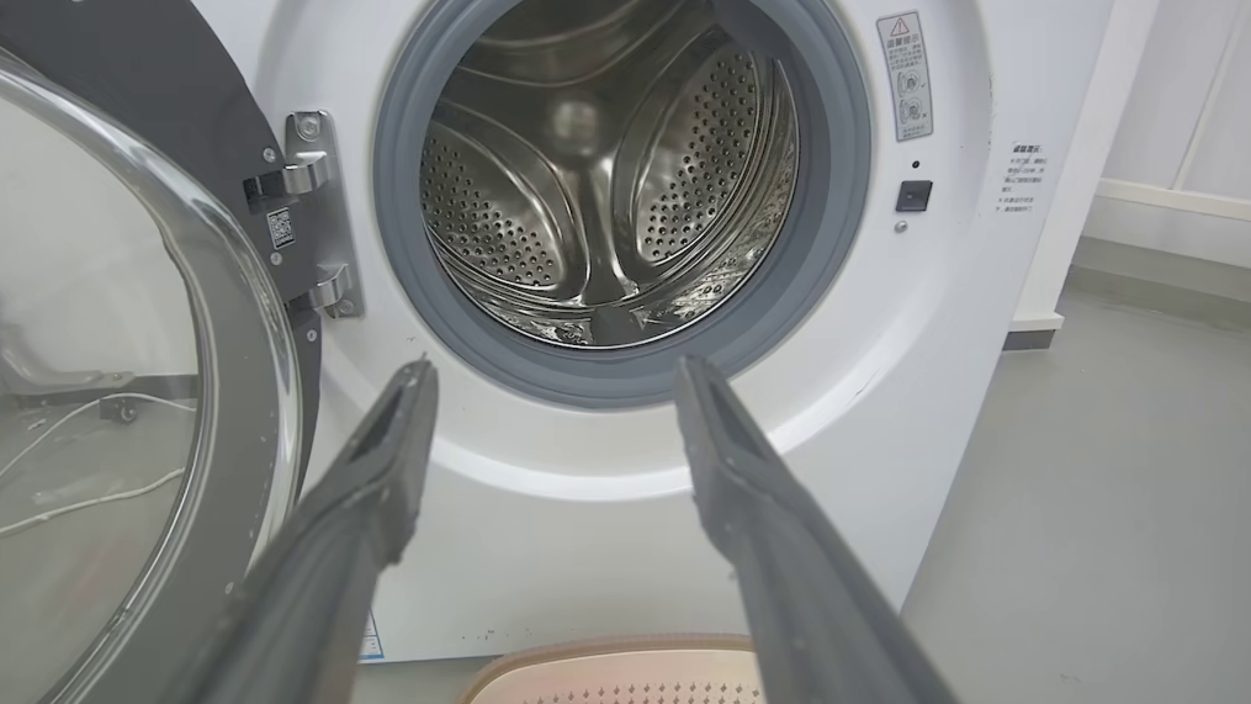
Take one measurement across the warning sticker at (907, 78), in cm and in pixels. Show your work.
Physical size ≈ 8.2 cm
Opposite edges: (897, 14), (918, 137)
Size in pixels = √((918 − 897)² + (137 − 14)²) = 125 px
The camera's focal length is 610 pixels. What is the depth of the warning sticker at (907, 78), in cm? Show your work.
Distance = focal length × physical size ÷ size in pixels = 610 × 8.2 ÷ 125 = 40.0 cm
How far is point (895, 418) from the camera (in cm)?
50.6
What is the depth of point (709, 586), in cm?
59.1
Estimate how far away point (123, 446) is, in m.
0.279
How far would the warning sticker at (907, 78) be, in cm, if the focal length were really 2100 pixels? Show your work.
Distance = focal length × physical size ÷ size in pixels = 2100 × 8.2 ÷ 125 = 137.8 cm
